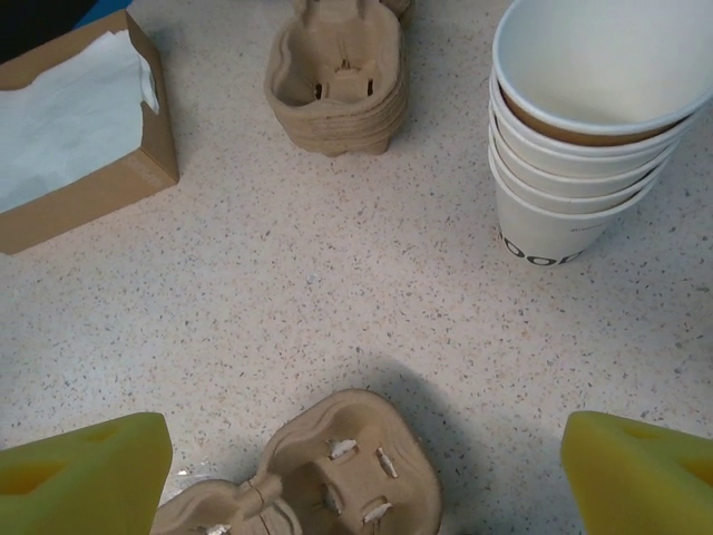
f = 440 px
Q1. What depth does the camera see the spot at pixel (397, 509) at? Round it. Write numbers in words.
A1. eleven inches

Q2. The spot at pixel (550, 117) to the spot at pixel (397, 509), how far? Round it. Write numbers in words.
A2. ten inches

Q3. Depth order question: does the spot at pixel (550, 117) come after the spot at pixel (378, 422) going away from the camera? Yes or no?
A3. no

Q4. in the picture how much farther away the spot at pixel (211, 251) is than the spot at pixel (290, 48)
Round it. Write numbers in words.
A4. two inches

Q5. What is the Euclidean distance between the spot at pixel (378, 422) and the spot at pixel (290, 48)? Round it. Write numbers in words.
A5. eleven inches

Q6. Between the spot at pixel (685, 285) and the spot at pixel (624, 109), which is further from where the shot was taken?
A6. the spot at pixel (685, 285)

